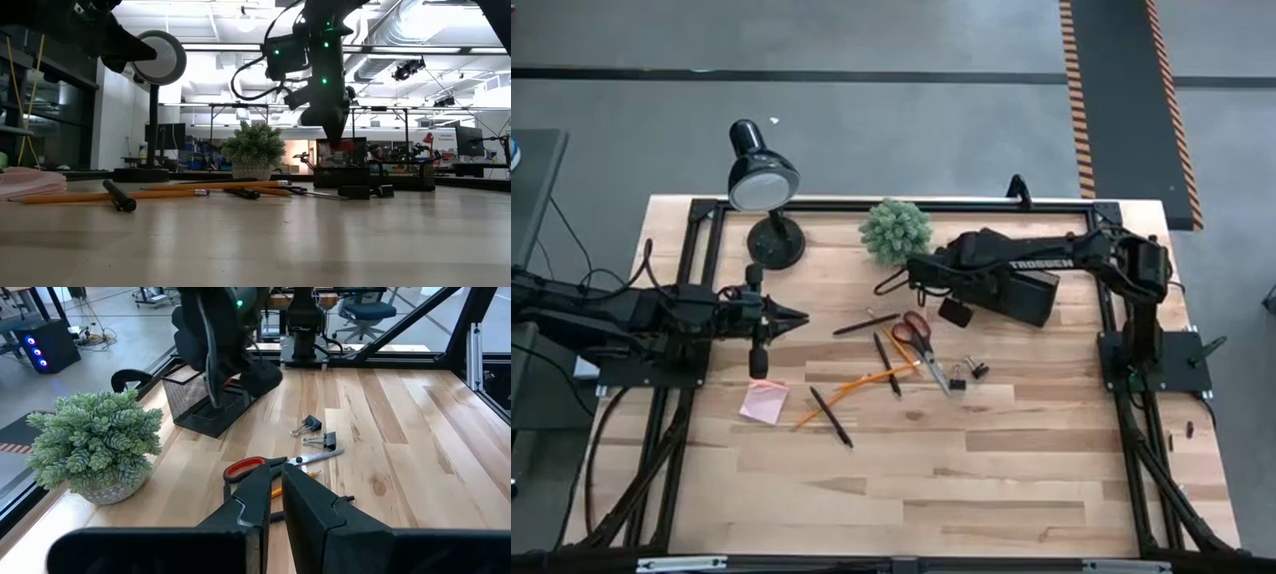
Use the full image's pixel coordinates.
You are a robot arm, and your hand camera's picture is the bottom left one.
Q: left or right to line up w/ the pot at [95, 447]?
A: Left.
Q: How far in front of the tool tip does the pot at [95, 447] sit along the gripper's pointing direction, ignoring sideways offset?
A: 17.1 cm.
